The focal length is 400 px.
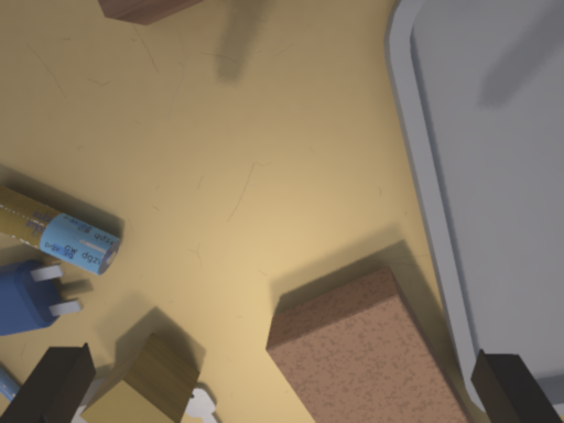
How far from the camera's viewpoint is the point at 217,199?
201 mm

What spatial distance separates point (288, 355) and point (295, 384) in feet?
0.06

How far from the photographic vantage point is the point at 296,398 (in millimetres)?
240

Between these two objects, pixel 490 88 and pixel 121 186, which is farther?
pixel 121 186

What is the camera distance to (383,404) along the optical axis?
0.20 meters

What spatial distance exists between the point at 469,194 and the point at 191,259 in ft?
0.47

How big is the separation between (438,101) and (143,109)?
0.13m

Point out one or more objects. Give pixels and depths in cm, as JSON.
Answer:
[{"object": "plug", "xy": [31, 296], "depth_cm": 21.0}, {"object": "box", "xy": [364, 357], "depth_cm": 19.0}, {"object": "key", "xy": [203, 404], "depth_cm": 24.4}, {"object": "cube", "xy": [144, 387], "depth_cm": 20.5}, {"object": "battery", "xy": [56, 232], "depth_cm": 19.5}]

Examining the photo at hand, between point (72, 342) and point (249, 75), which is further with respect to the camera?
point (72, 342)

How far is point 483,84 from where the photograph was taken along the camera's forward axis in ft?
0.55

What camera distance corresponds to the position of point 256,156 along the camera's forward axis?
192 millimetres

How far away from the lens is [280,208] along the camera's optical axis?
7.85 inches

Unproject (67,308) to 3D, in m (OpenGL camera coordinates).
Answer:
(-0.116, -0.053, -0.218)

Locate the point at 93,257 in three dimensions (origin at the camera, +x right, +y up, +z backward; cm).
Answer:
(-9.2, -2.2, -19.6)

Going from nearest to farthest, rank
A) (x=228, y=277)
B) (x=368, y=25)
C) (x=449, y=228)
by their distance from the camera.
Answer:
(x=368, y=25)
(x=449, y=228)
(x=228, y=277)

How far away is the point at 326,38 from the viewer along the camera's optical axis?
0.17 m

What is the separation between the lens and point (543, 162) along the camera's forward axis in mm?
176

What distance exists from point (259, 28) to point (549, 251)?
16.8 cm
